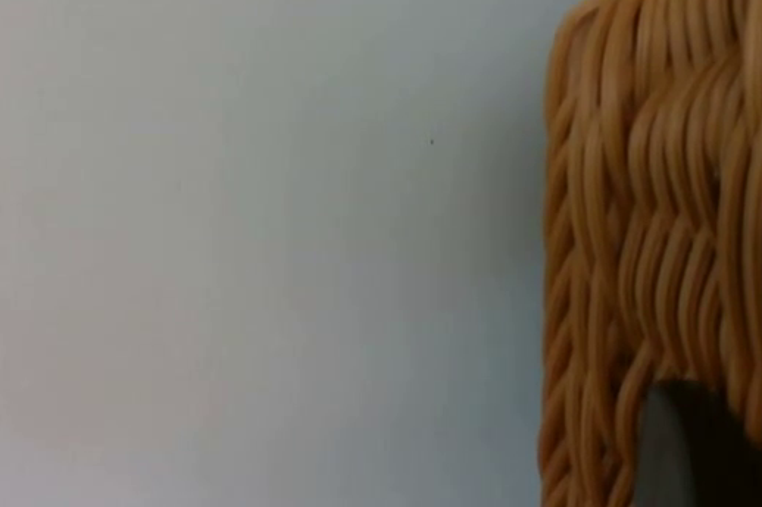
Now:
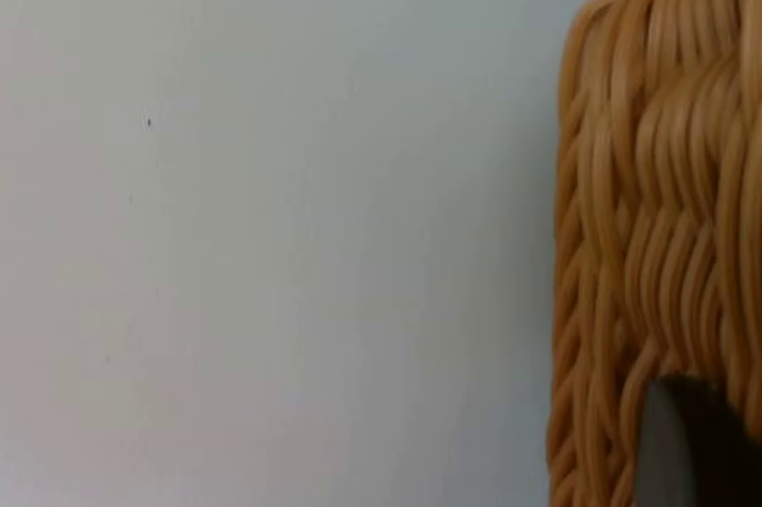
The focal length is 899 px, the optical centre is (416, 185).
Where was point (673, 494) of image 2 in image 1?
on the gripper
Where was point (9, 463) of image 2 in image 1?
out of view
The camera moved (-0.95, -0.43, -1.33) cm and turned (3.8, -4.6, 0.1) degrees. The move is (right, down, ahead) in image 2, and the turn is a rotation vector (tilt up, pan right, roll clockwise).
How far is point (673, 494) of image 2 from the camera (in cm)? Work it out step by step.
In image 1: it moves with the camera, so can't triangulate
Depth ≈ 9.6 cm
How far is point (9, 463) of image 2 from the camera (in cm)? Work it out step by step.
In image 1: out of view, so can't triangulate
Depth ≈ 18.5 cm
